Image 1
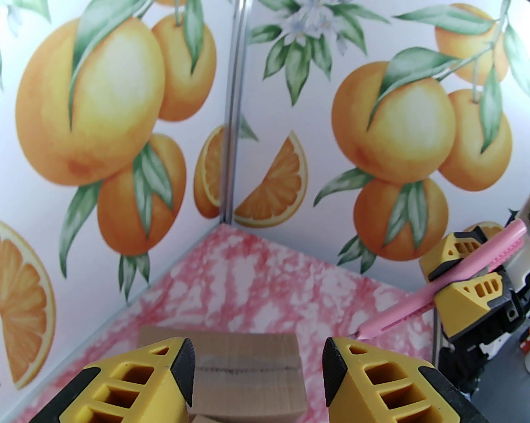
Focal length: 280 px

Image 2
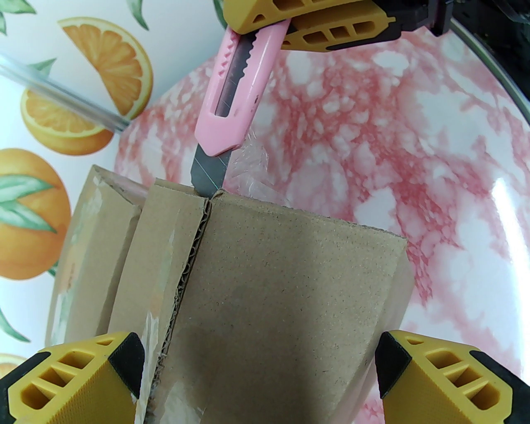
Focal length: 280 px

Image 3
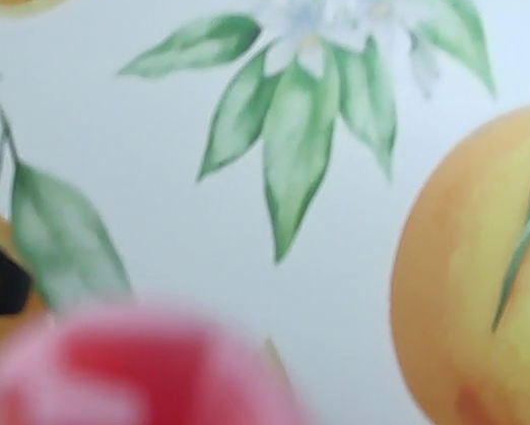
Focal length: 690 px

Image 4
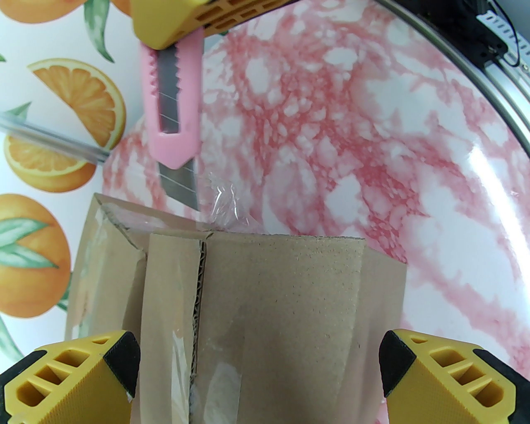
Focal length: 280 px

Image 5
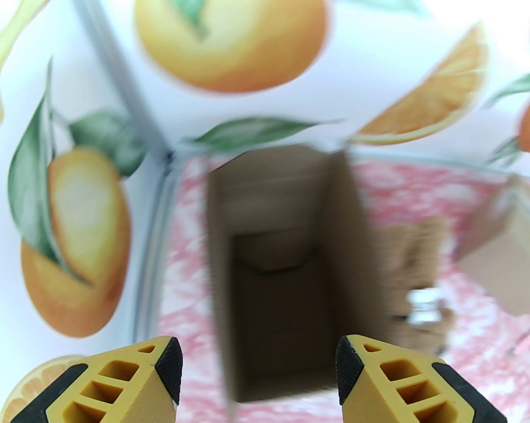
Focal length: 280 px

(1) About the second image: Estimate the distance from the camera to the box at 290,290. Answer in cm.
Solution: Roughly 8.9 centimetres.
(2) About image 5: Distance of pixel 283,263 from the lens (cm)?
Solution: Estimated at 43.0 centimetres.
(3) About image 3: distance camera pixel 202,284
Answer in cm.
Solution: Maybe 60.7 centimetres.
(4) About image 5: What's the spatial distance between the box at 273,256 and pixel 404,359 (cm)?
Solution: Around 36.5 centimetres.
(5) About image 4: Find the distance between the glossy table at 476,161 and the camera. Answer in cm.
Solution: I'd estimate 19.5 centimetres.
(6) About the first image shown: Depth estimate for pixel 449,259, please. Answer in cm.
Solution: It's about 13.6 centimetres away.
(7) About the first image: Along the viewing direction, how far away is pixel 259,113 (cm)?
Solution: Maybe 71.6 centimetres.
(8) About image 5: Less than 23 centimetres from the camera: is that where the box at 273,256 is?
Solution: no
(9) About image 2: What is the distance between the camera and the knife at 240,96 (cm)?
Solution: Estimated at 10.1 centimetres.
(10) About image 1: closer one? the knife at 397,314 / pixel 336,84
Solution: The knife at 397,314 is in front.
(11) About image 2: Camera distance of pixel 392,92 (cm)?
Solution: The camera is 25.5 centimetres from pixel 392,92.
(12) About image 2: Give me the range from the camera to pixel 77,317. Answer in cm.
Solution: That's 16.3 centimetres.
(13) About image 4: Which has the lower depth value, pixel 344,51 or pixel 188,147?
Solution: Pixel 188,147 is nearer the lens.
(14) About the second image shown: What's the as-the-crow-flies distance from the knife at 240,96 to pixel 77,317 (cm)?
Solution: I get 18.8 centimetres.
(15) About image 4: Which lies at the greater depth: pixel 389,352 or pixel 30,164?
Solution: My answer is pixel 30,164.
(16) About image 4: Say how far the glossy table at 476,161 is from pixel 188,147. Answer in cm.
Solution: Around 24.9 centimetres, point to point.
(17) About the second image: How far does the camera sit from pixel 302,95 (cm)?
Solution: 32.5 centimetres.
